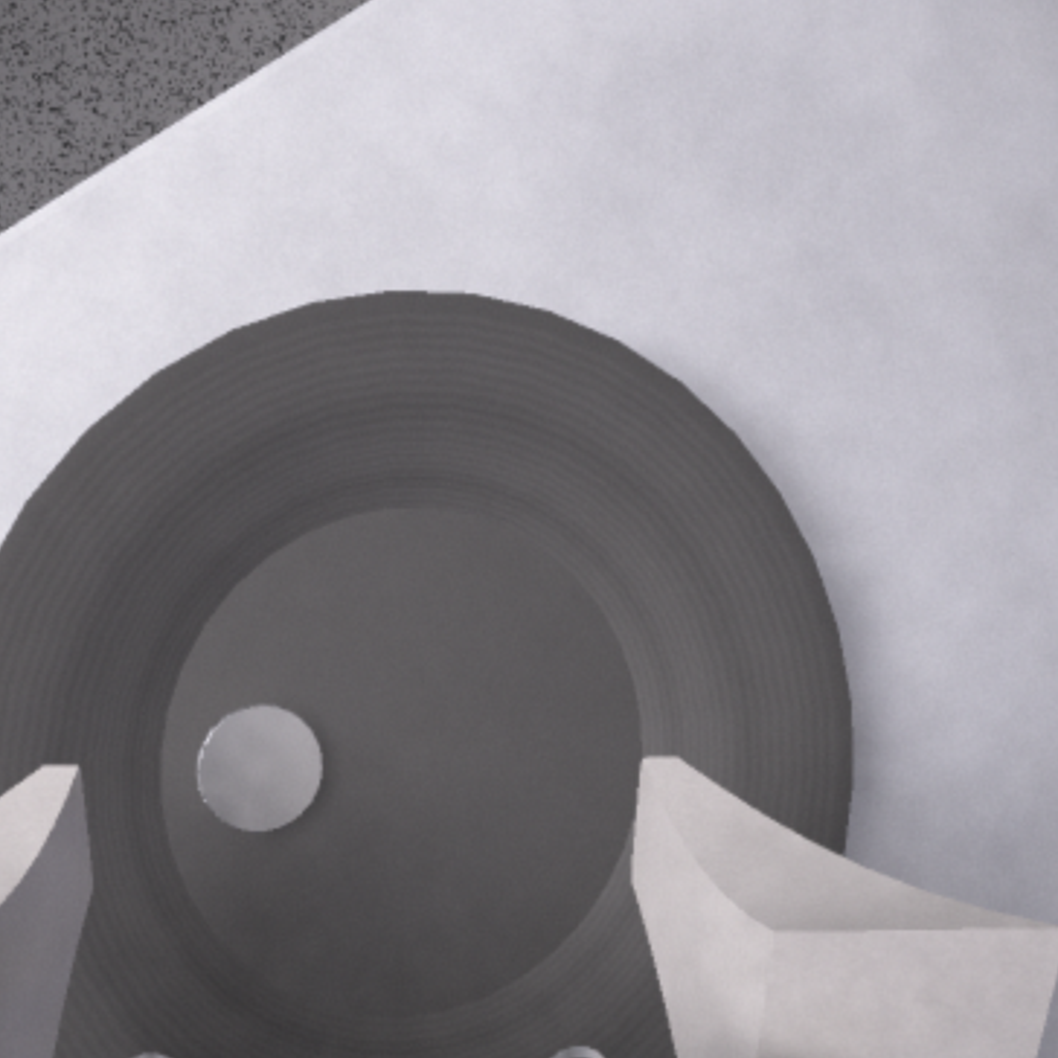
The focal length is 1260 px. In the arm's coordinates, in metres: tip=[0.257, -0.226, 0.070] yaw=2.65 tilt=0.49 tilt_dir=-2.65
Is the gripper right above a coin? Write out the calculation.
Coin: pixel (260, 768)
Where the gripper would land: (291, 770)
Error right in the picture: about -0.005 m
Error up in the picture: about 0.001 m
Picture right, in the arm's axes = (cos(yaw), sin(yaw)) = (cos(2.65), sin(2.65)) = (-0.882, 0.472)
Picture up, in the arm's axes = (-sin(yaw), cos(yaw)) = (-0.472, -0.882)
Move = error right * picture right + error up * picture up = -0.005 * (-0.882, 0.472) + 0.001 * (-0.472, -0.882) = (0.004, -0.003) m
Goal = tip + move = (0.257, -0.226) + (0.004, -0.003) = (0.261, -0.229) m
Distance to move = sqrt(0.004^2 + (-0.003)^2) = 0.005 m
Lined up (within 0.02 m)? 0.005 < 0.02, so yes
